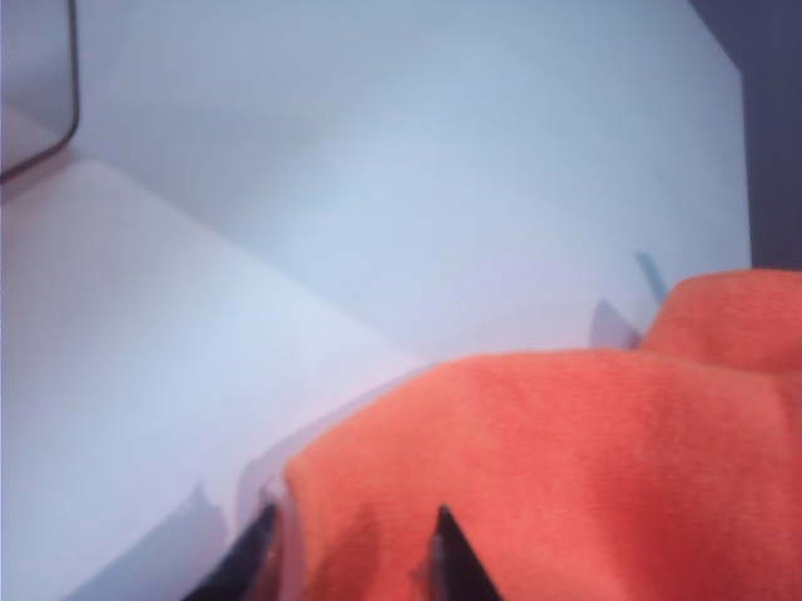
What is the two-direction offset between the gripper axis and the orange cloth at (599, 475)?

right 6.1 centimeters, down 4.0 centimeters

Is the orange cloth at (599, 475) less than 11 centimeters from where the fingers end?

yes

